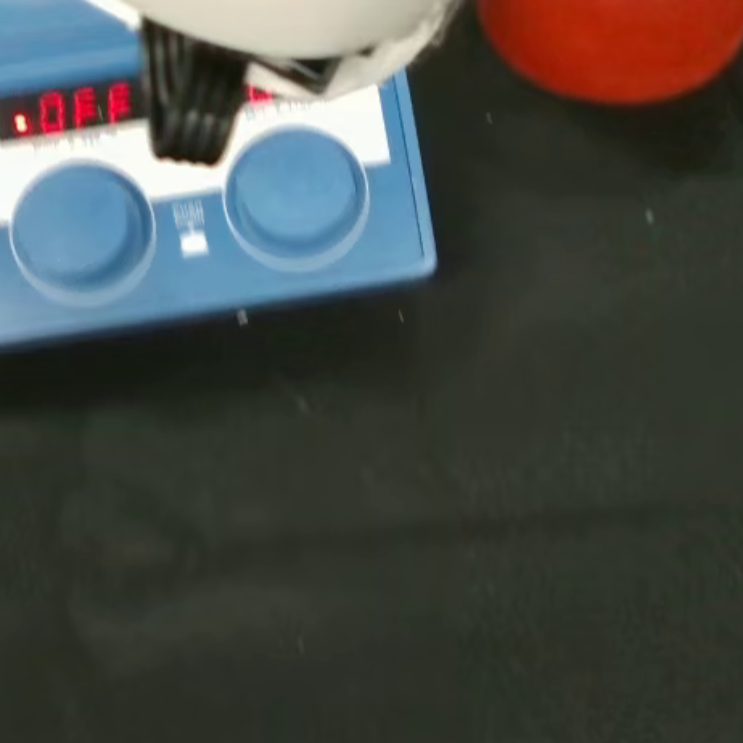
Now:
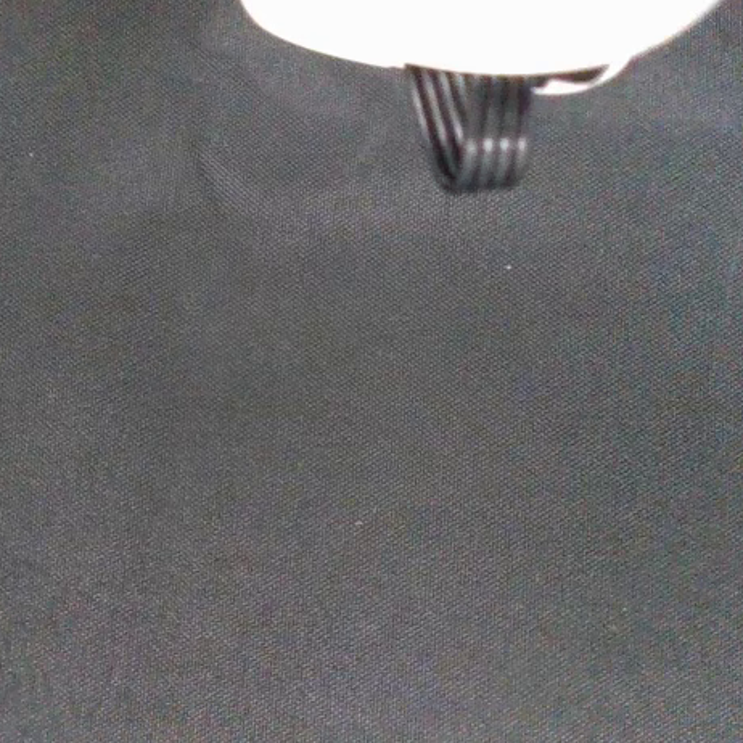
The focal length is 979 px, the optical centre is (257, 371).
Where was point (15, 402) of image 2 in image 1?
out of view
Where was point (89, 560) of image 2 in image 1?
out of view
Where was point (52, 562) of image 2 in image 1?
out of view
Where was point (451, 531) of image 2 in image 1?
out of view
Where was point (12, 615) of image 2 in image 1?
out of view
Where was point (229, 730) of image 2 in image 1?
out of view
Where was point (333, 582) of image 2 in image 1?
out of view
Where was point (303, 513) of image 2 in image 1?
out of view
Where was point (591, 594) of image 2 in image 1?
out of view
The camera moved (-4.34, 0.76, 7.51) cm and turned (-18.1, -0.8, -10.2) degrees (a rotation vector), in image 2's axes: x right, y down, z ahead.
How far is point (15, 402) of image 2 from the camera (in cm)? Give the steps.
Match in image 1: out of view, so can't triangulate
Depth ≈ 19.6 cm
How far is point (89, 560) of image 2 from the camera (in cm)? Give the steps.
Match in image 1: out of view, so can't triangulate
Depth ≈ 19.2 cm
